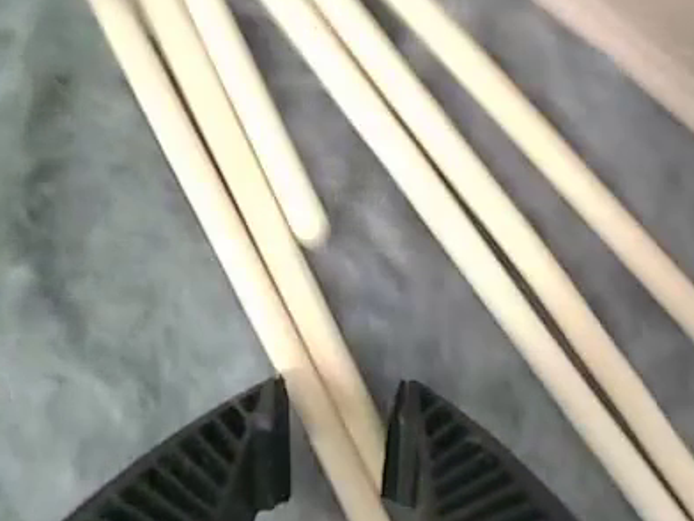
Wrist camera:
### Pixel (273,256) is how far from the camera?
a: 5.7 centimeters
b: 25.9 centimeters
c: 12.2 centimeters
c: 12.2 centimeters

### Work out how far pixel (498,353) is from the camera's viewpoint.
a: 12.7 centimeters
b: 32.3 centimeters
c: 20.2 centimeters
a: 12.7 centimeters

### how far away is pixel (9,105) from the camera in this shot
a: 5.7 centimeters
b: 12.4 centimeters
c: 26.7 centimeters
b: 12.4 centimeters

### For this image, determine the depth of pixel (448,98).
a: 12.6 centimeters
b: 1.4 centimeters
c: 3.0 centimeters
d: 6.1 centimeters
a: 12.6 centimeters

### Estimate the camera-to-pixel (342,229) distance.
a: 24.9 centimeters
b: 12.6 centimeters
b: 12.6 centimeters

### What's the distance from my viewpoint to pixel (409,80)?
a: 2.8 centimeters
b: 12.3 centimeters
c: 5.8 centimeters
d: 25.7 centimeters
b: 12.3 centimeters

